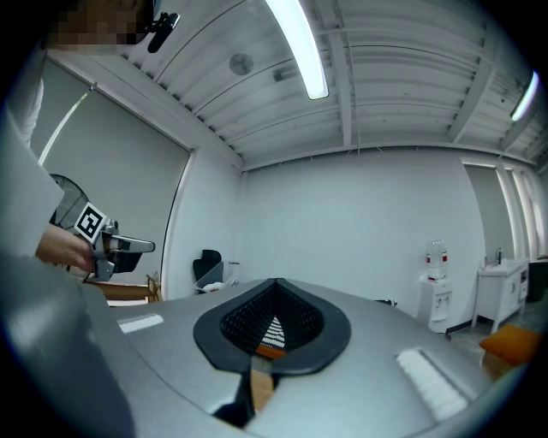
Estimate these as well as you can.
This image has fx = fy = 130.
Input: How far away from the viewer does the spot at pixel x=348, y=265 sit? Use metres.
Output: 1.393 m
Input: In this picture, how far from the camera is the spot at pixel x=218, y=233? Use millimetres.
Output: 1932 mm
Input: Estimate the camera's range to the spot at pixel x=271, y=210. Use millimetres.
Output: 2074 mm
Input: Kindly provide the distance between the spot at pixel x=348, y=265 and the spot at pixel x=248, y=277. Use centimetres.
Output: 144.9 cm
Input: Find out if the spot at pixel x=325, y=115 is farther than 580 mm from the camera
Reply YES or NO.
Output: YES
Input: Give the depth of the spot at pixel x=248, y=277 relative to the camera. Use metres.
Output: 1.896 m
